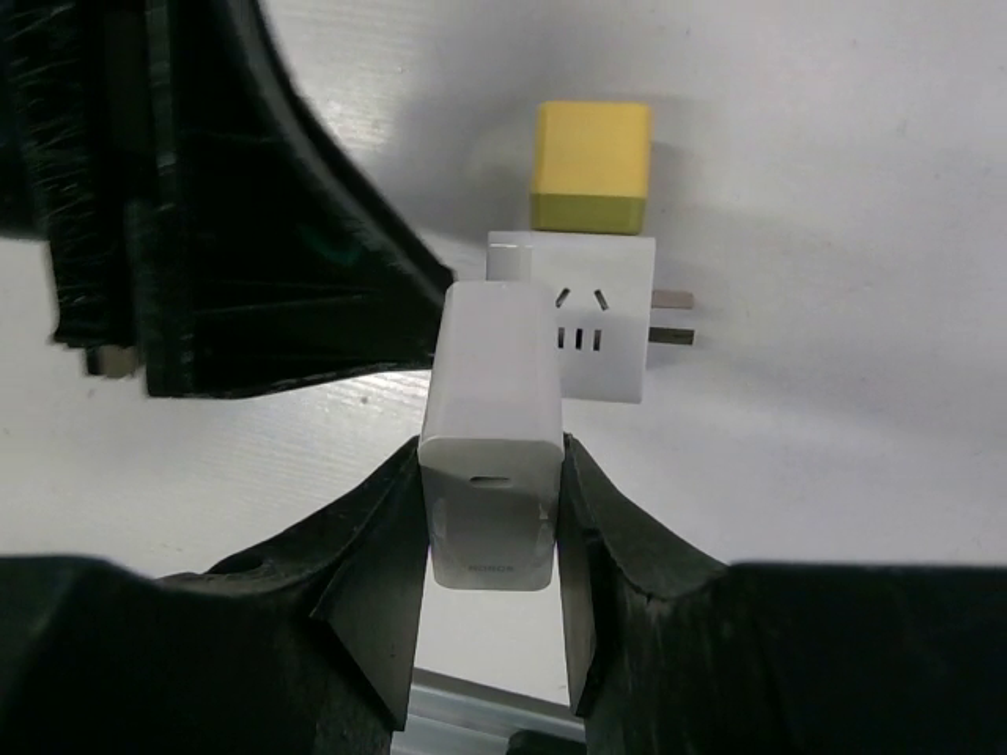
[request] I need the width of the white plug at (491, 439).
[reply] around 2.7 cm
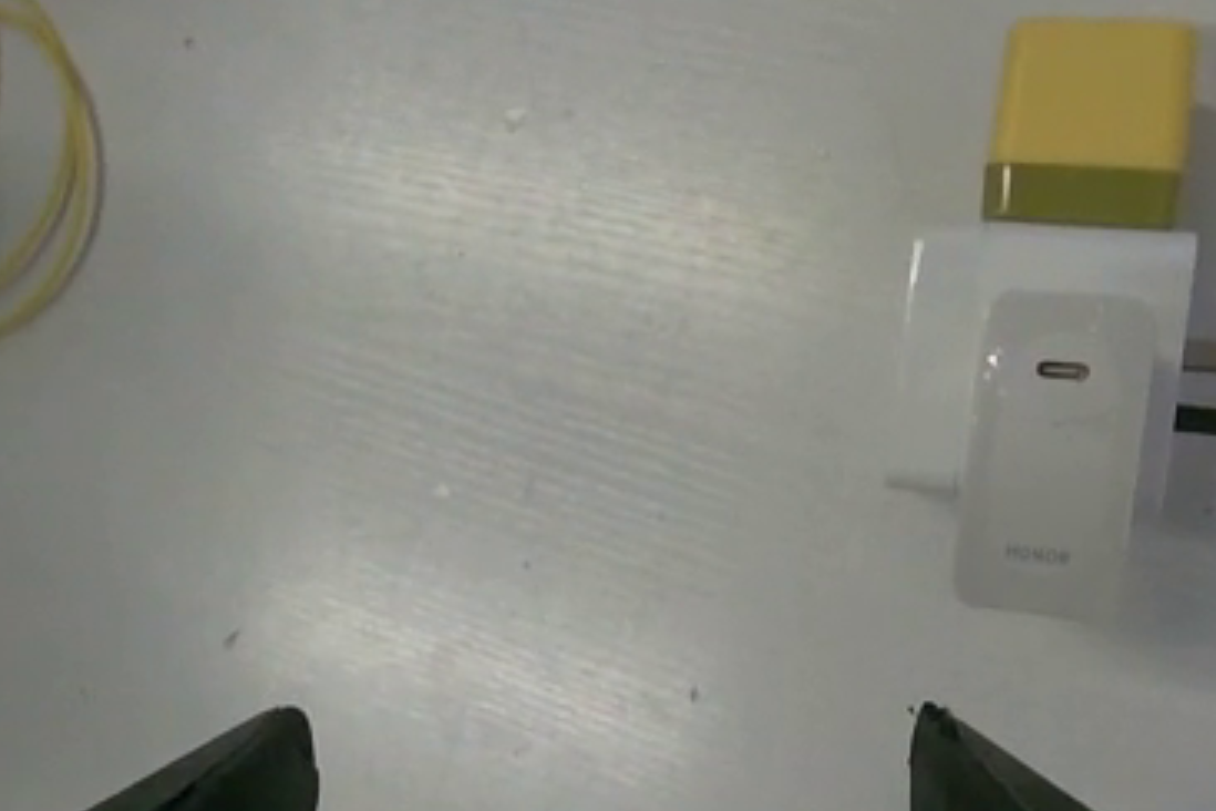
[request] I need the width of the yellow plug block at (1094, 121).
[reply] around 3.9 cm
